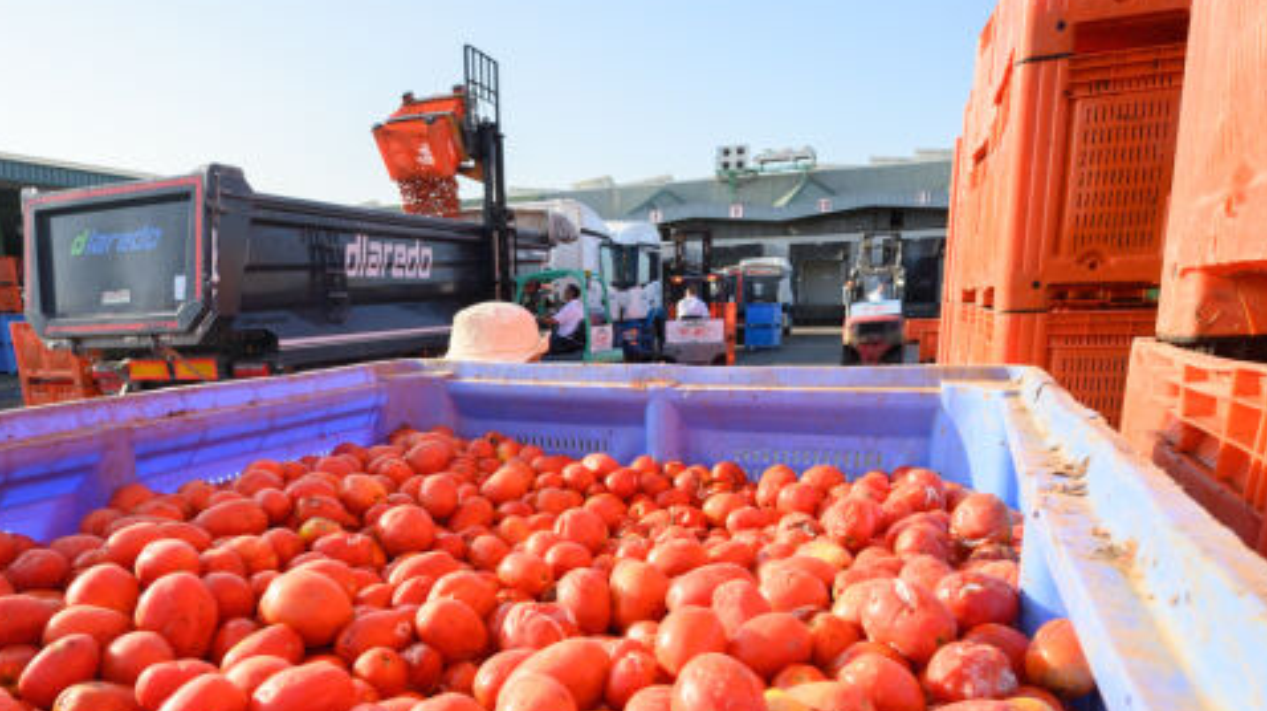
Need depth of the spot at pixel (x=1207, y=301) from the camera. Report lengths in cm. Around 326 centimeters
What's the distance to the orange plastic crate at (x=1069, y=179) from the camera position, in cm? Around 395 centimeters
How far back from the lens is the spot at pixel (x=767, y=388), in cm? Around 392 centimeters
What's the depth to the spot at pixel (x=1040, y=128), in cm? Around 394 centimeters
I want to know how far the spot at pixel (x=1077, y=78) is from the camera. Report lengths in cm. Around 390 centimeters
